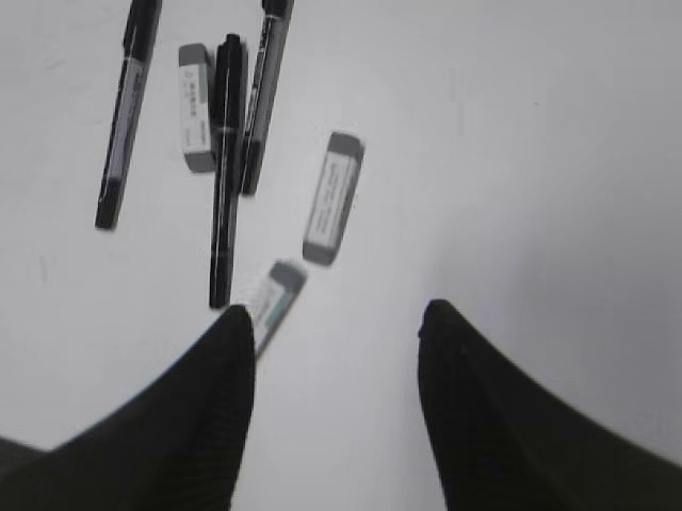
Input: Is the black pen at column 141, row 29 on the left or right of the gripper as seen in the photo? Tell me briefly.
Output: From what I can see, left.
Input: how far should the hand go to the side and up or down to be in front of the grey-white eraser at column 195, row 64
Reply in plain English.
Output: 6.7 centimeters left and 4.3 centimeters up to line up with the grey-white eraser at column 195, row 64.
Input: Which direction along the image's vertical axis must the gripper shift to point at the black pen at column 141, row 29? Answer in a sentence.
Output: Head up to aim at the black pen at column 141, row 29.
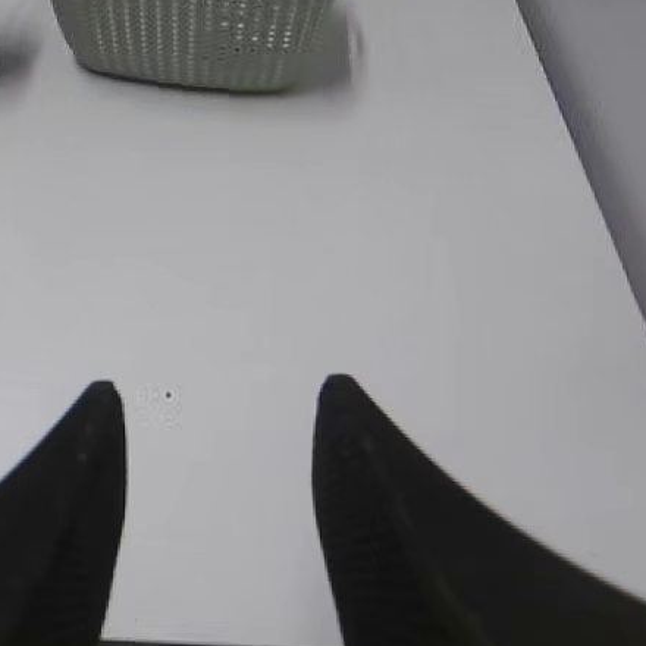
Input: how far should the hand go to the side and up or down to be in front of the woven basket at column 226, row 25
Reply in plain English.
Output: 0.9 centimeters right and 3.4 centimeters up to line up with the woven basket at column 226, row 25.
